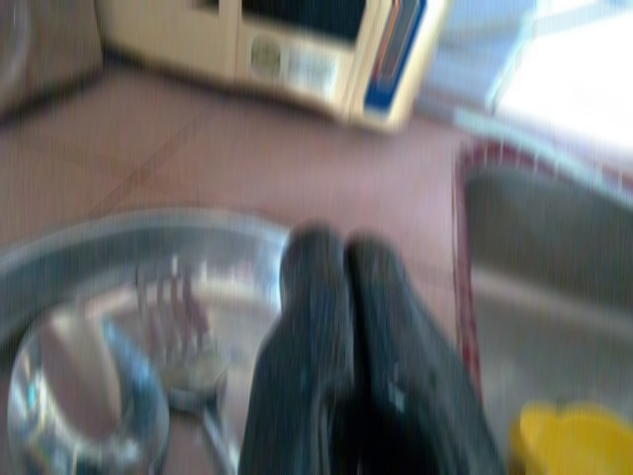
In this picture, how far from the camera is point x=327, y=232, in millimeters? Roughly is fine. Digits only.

95

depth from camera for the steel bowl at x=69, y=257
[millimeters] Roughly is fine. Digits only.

145

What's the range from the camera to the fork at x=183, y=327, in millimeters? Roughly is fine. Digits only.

154

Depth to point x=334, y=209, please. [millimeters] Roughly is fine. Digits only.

237

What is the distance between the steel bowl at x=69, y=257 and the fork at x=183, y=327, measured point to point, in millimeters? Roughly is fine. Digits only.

49

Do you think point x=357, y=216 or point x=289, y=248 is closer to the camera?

point x=289, y=248

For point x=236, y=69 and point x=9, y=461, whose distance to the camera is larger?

point x=236, y=69

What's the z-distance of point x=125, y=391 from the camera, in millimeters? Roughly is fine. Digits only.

125

